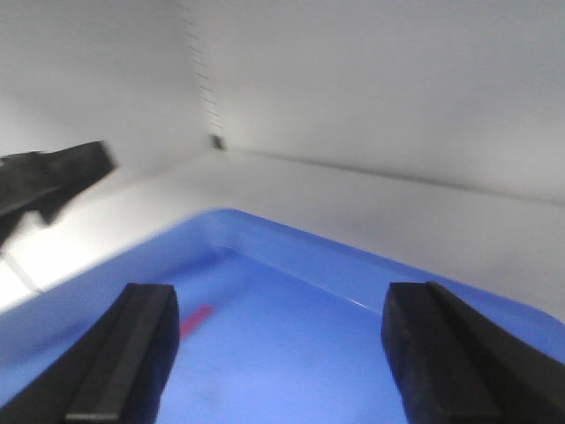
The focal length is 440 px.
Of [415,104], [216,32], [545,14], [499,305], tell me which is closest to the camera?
[499,305]

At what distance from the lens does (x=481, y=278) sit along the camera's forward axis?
30.6 cm

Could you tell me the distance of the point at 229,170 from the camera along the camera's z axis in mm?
611

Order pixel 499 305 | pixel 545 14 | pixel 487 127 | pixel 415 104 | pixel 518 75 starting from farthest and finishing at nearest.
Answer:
pixel 415 104 > pixel 487 127 > pixel 518 75 > pixel 545 14 > pixel 499 305

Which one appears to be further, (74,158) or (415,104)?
(415,104)

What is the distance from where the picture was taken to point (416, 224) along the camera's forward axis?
1.270 ft

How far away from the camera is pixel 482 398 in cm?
7.4

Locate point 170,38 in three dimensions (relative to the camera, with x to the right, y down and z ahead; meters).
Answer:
(-0.165, -0.235, 0.646)

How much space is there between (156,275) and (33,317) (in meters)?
0.096

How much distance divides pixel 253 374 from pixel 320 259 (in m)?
0.097

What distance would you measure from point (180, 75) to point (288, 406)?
1.800ft

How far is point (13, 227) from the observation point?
0.239 m

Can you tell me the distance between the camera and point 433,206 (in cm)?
41.2

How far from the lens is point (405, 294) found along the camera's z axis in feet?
0.364

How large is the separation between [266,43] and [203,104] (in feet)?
0.595

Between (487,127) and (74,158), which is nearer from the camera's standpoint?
(74,158)

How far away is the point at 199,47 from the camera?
2.147 feet

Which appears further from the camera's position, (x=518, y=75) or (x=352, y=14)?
(x=352, y=14)

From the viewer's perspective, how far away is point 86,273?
350mm

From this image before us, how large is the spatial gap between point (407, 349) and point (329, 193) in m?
0.388

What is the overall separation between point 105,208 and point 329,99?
316 millimetres

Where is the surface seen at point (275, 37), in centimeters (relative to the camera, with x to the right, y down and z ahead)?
(-0.8, -19.8, 54.1)

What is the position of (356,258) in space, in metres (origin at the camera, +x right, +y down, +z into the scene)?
(0.051, 0.042, 0.300)
